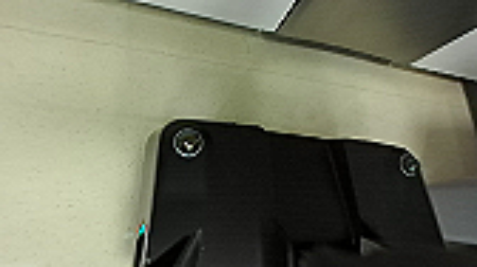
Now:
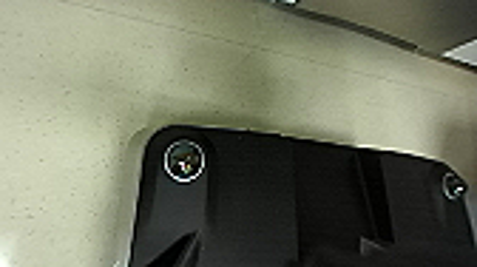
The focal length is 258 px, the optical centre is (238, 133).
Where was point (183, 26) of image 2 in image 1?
[187, 55]
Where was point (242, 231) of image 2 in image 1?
[232, 193]
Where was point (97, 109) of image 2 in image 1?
[121, 122]
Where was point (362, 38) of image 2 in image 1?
[340, 57]
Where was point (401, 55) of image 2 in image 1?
[377, 69]
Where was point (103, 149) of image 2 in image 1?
[126, 151]
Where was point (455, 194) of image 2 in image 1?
[411, 171]
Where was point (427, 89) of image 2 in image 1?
[404, 96]
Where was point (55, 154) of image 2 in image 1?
[90, 157]
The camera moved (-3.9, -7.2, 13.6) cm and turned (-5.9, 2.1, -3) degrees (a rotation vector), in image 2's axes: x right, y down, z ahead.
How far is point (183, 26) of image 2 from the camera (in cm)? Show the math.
Match in image 1: (187, 55)
Lens distortion: small
With the camera's turn undone = (187, 55) rotated by (5.9, -2.1, 3) degrees = (180, 21)
Disparity in y = 21 - 26 = -5 px, too small to triangulate
Depth by eye: about 69.2 cm
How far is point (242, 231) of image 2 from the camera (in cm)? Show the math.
Match in image 1: (232, 193)
Lens distortion: small
With the camera's turn undone = (232, 193) rotated by (5.9, -2.1, 3) degrees = (220, 165)
Disparity in y = 165 - 231 = -66 px
Pixels from centre = 165 - 133 = 32 px
Depth = (focal length * move down - pixels from centre * move ahead) / disparity = (258 * (-7.2) - 32 * 13.6) / (-66) = (-1857.6 - 435.2) / (-66) = -2292.8 / (-66) = 34.7 cm
